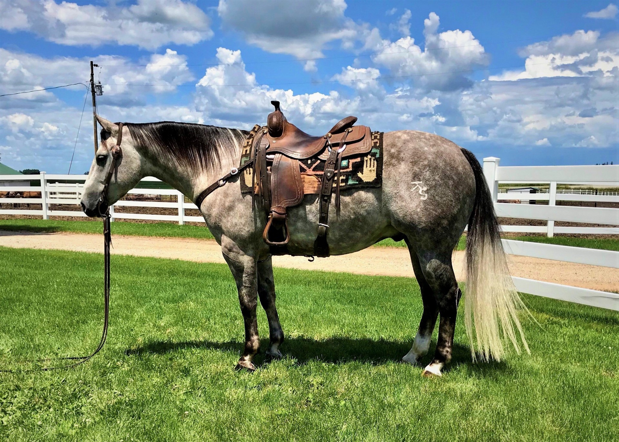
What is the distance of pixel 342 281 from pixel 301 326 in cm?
300

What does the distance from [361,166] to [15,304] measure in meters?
5.62

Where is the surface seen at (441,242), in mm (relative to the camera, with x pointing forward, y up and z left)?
(3844, -191, -1150)

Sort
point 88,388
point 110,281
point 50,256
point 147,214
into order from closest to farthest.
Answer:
1. point 88,388
2. point 110,281
3. point 50,256
4. point 147,214

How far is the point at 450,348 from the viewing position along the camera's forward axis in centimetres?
405

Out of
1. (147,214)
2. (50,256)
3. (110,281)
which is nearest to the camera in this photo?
(110,281)

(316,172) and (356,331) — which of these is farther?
(356,331)

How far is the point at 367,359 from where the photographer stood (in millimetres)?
4465

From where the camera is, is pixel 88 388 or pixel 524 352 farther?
pixel 524 352

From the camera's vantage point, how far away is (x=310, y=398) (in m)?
3.56

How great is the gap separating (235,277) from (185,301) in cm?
282

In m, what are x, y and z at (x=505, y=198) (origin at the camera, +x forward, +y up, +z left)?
(10.95, 0.57, -4.87)

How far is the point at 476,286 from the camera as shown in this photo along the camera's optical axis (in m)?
4.07

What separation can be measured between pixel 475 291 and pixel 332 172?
1727 mm

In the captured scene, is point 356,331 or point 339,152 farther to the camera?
point 356,331

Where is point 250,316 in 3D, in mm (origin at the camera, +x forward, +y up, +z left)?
(4227, -917, 560)

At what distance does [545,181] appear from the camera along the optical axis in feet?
21.6

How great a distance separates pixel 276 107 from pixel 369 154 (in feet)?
3.48

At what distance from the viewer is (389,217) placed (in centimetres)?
391

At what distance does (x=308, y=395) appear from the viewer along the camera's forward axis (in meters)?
3.62

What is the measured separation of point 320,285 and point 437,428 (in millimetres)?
4986

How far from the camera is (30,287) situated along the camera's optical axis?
7.42m

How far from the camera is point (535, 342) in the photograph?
4973 mm
